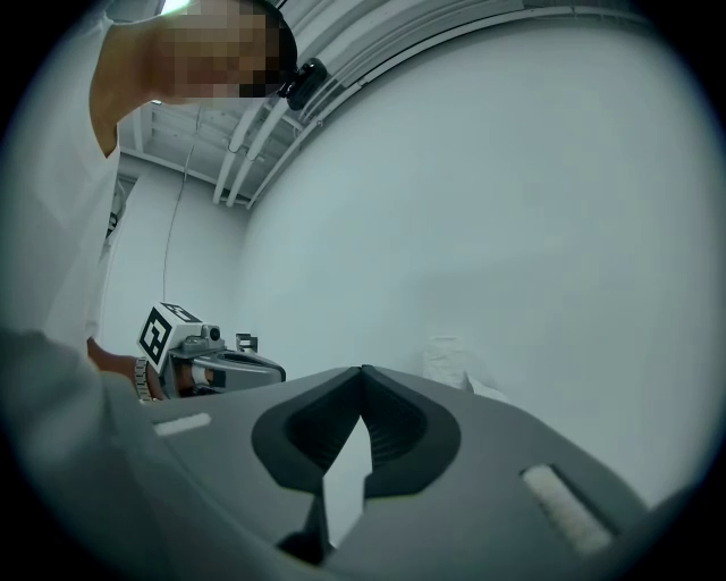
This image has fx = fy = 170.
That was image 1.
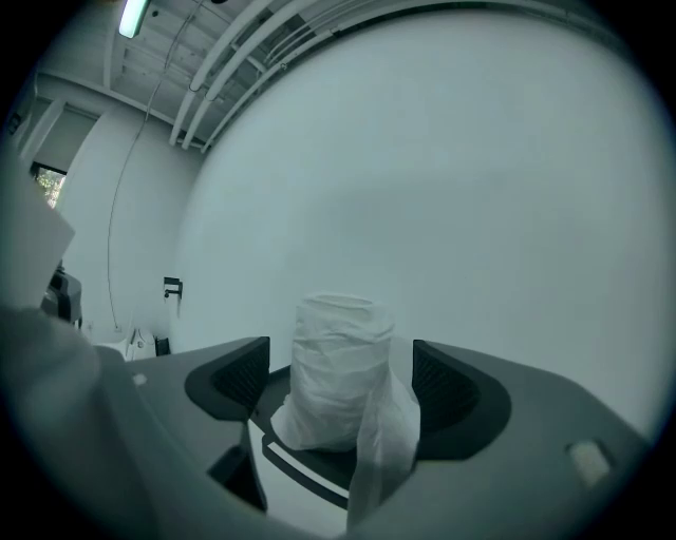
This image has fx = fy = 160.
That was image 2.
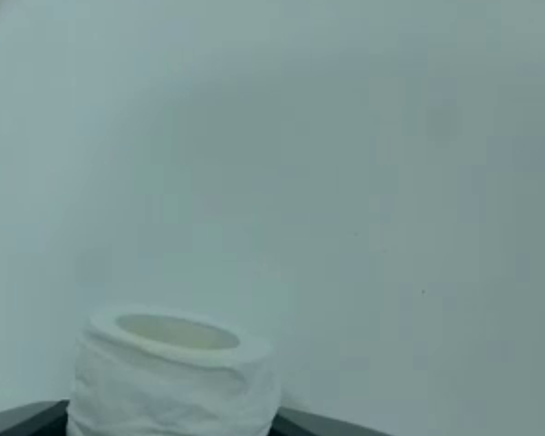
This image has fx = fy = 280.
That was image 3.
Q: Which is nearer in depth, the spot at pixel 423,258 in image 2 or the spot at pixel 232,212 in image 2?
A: The spot at pixel 423,258 in image 2 is in front.
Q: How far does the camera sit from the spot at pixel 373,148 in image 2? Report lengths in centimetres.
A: The spot at pixel 373,148 in image 2 sits about 18.5 cm away.
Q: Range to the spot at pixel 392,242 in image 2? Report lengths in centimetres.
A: Roughly 15.5 cm from the viewpoint.
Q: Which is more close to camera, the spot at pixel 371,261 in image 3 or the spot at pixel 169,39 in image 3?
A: The spot at pixel 371,261 in image 3.
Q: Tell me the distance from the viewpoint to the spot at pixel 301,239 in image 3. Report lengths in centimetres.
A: Depth: 12.9 cm.
